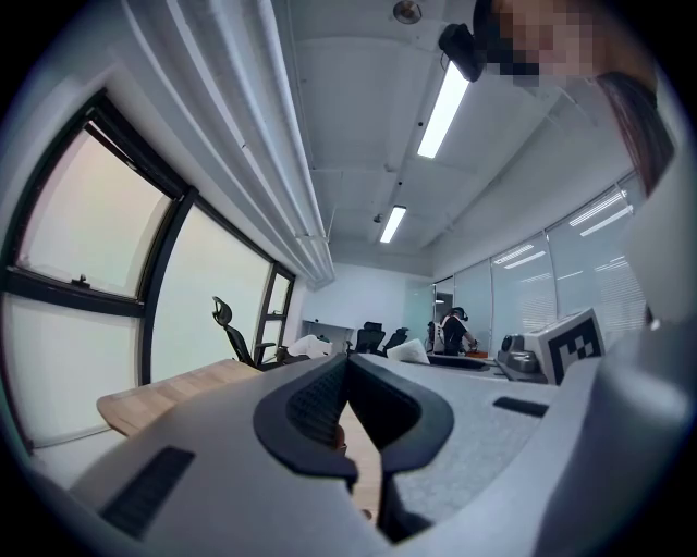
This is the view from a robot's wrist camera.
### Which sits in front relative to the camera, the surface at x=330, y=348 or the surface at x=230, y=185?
surface at x=230, y=185

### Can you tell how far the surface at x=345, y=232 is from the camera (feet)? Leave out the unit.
14.5

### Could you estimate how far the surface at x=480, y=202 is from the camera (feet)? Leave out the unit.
8.3

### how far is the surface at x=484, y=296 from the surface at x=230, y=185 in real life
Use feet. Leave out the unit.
12.0

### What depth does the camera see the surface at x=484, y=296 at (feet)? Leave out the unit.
7.7

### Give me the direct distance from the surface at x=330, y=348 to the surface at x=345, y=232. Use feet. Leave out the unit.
11.4

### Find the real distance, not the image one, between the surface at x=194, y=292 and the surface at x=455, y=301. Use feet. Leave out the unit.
13.9

